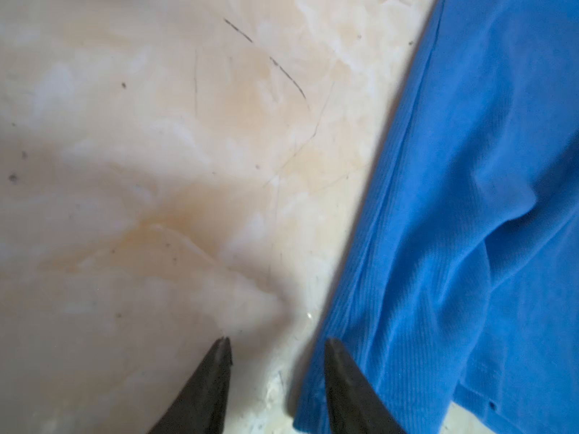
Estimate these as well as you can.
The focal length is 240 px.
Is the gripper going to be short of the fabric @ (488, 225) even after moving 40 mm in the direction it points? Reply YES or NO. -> YES
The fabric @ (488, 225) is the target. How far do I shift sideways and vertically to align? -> Right 118 mm, up 23 mm
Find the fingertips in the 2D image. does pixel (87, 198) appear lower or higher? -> Higher
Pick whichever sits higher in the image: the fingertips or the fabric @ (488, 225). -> The fabric @ (488, 225)
